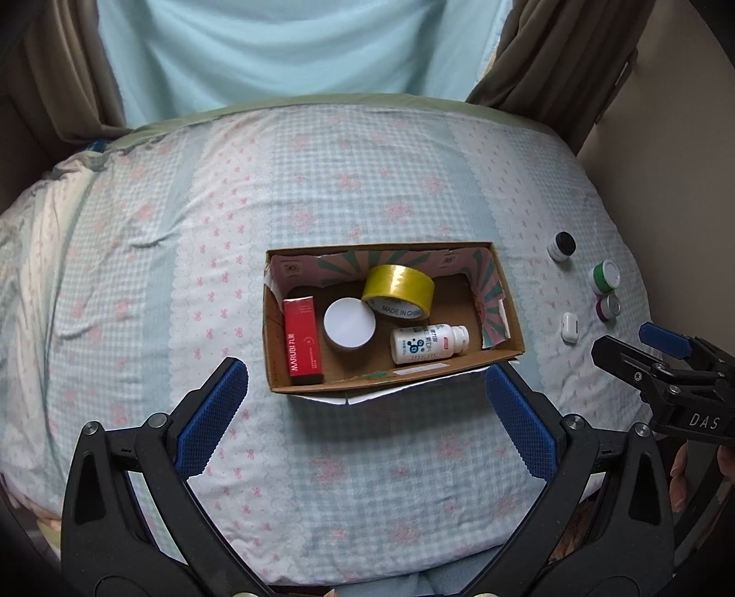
Quick one: depth of the black-capped jar at (561, 245)? (in inches)
Around 18.8 inches.
Work out which of the white pill bottle at (426, 343) and the spot at (355, 386) is closer to the camera.
The spot at (355, 386).
The cardboard box at (394, 379) — depth? (in inches)
Around 11.5 inches.
What depth does the camera see the white earbud case at (570, 327) at? (in inches)
Around 17.2 inches.
